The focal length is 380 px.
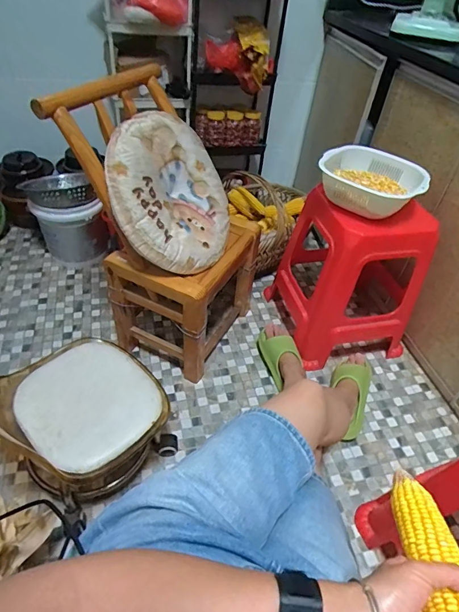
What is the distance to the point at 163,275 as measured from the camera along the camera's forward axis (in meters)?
0.962

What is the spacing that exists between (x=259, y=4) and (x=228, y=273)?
102.0 centimetres

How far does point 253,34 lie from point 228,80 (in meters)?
0.172

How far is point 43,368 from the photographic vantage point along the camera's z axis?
2.980 ft

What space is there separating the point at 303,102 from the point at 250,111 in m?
0.320

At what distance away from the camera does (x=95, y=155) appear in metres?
0.837

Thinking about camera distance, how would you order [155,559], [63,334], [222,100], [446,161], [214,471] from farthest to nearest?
1. [222,100]
2. [63,334]
3. [446,161]
4. [214,471]
5. [155,559]

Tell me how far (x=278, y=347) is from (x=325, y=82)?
1.288 m

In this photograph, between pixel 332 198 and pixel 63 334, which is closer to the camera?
pixel 332 198

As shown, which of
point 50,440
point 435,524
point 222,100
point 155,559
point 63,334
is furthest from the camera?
point 222,100

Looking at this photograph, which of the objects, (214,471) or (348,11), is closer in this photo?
(214,471)

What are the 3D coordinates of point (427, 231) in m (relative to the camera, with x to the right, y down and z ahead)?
(0.524, -0.196, 1.013)

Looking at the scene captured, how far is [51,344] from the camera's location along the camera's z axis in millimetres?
1240

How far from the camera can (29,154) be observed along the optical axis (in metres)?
1.674

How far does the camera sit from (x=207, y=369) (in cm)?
120.8

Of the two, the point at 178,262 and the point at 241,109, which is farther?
the point at 241,109

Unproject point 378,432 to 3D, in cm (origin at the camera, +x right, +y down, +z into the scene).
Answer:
(42.9, 36.6, 110.5)

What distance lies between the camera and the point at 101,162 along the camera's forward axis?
0.859 meters

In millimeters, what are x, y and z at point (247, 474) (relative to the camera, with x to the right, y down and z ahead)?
(24, 223, 508)

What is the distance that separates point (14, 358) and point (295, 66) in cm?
160.5

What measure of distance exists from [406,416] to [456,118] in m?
0.844

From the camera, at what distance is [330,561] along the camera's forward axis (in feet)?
1.515

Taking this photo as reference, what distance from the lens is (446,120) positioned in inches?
41.22
